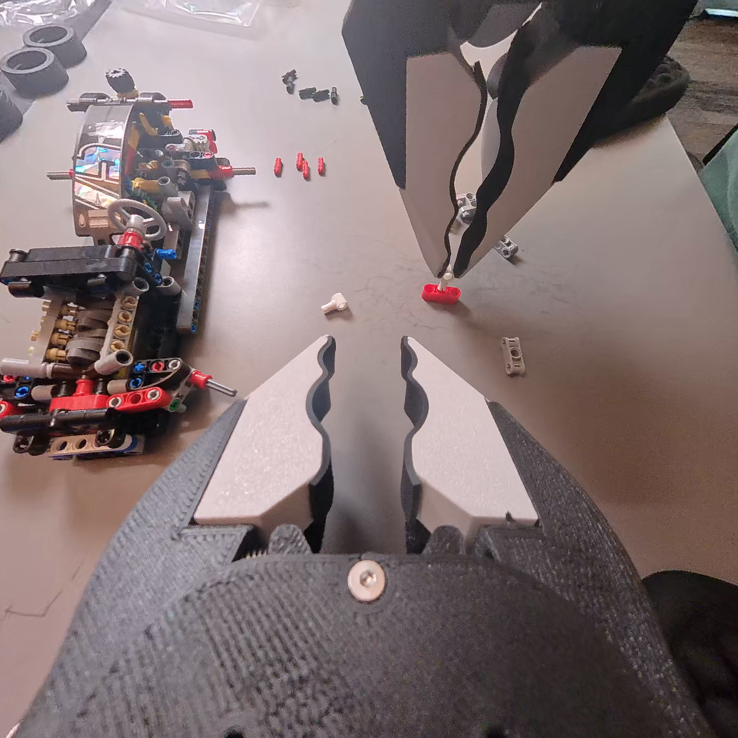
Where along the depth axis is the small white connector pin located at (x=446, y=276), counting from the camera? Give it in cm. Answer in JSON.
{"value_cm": 17.9}
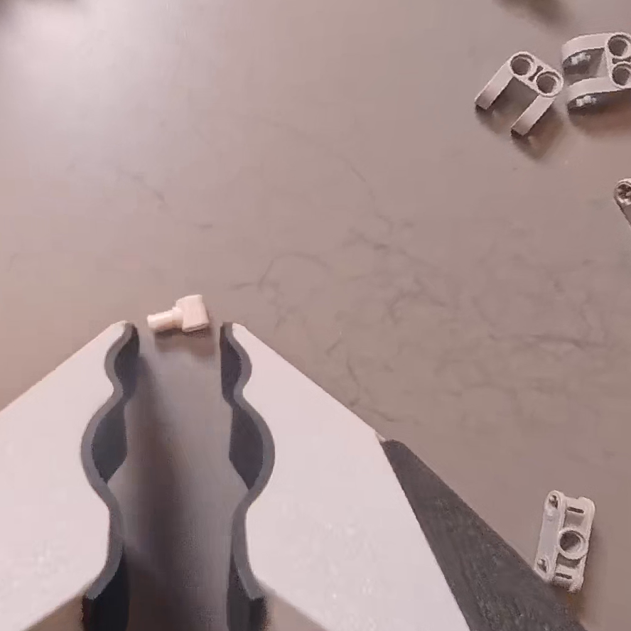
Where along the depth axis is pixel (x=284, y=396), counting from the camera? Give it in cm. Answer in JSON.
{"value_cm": 10.6}
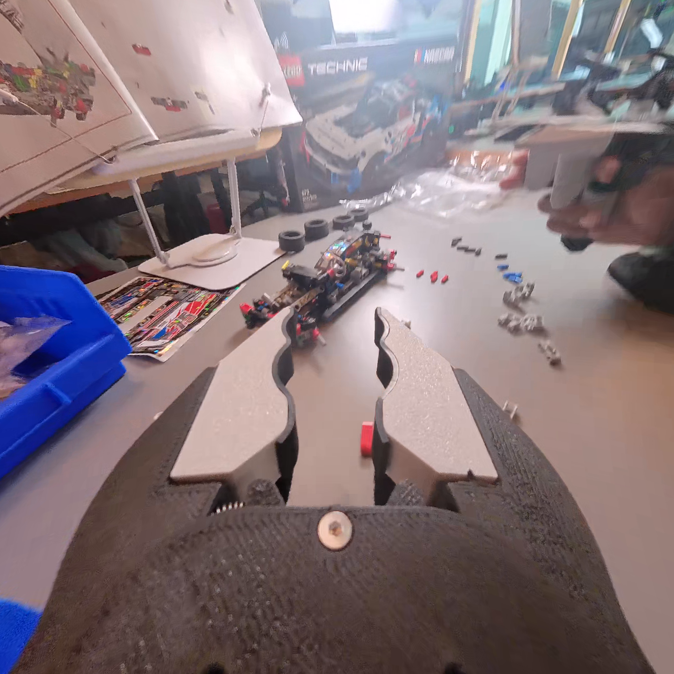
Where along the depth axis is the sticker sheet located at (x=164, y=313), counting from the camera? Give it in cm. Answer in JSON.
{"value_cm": 36.4}
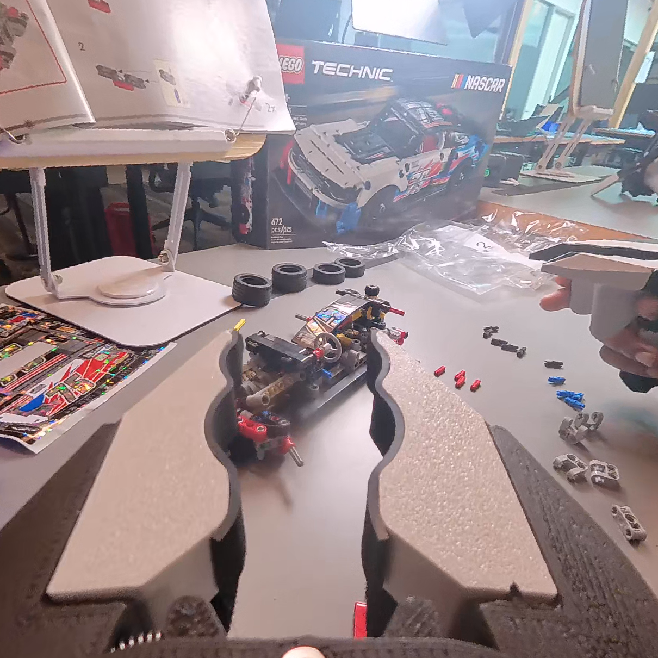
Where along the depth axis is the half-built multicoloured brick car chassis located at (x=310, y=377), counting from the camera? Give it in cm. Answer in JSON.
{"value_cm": 31.2}
